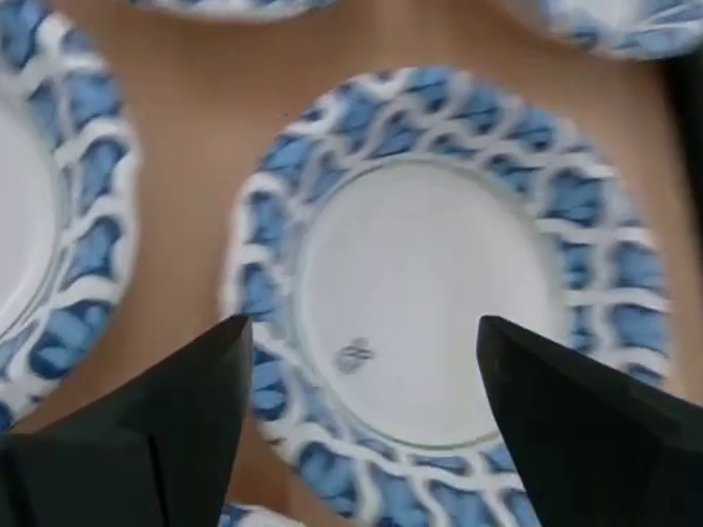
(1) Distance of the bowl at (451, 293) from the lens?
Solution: In this image, the depth of the bowl at (451, 293) is roughly 23.2 centimeters.
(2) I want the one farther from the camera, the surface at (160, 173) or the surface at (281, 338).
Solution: Ranking the surface at (160, 173) and the surface at (281, 338) by depth, the farther comes out as the surface at (160, 173).
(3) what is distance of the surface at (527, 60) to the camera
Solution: Relative to the camera, the surface at (527, 60) sits at a depth of 28.2 centimeters.
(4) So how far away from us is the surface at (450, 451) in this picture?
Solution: From the look of it, the surface at (450, 451) is 21.5 centimeters from the camera.
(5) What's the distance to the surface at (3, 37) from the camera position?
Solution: From the viewpoint of this photo, the surface at (3, 37) is 15.4 centimeters away.
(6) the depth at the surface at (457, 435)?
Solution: The depth of the surface at (457, 435) is 21.8 centimeters.
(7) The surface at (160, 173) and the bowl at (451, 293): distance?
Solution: As the crow flies, the surface at (160, 173) to the bowl at (451, 293) is 14.4 centimeters.
